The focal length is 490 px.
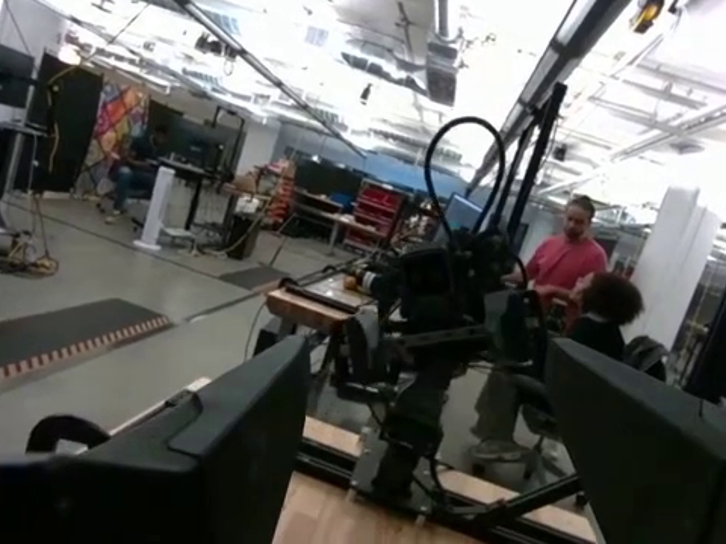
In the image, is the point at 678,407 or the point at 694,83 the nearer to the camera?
the point at 678,407

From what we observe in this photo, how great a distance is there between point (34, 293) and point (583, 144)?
5.00m

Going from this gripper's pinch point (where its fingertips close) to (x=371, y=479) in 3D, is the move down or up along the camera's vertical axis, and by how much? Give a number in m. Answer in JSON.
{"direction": "down", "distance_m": 0.292}

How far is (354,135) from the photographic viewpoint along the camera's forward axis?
5.56 m

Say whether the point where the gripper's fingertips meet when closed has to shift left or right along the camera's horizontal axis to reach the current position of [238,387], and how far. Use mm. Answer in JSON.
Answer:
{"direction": "left", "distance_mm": 37}

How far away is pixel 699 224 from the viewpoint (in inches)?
175.52

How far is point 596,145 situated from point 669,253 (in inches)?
52.12

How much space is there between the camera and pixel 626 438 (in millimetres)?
74

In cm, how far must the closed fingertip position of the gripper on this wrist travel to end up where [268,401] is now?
4.4

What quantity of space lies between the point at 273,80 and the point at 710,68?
4152mm

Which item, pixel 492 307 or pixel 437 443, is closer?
pixel 492 307

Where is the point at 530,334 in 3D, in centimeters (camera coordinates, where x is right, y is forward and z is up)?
(15.7, 44.9, -5.9)

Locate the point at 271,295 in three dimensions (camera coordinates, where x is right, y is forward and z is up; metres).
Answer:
(-0.326, 1.788, -0.085)

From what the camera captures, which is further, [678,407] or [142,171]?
[142,171]

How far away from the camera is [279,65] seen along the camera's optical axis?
5593mm

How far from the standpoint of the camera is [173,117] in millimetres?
5511

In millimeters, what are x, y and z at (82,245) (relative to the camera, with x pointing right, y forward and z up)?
(-2591, 4675, 243)

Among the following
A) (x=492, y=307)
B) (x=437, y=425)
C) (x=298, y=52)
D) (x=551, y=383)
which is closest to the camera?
(x=551, y=383)

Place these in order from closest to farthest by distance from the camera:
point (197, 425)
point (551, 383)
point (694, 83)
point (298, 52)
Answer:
point (197, 425) < point (551, 383) < point (694, 83) < point (298, 52)

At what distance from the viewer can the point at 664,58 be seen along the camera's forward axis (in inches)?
138.13

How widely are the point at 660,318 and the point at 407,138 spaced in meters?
3.21

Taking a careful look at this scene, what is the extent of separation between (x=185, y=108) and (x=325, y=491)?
18.594 feet

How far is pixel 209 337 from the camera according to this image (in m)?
3.46

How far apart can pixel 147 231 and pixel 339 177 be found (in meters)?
2.14

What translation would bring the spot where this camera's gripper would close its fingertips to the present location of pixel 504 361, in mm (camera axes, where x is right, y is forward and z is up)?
(115, 341, -64)

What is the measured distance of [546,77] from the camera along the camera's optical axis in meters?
2.80

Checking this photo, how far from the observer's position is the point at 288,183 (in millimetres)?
5762
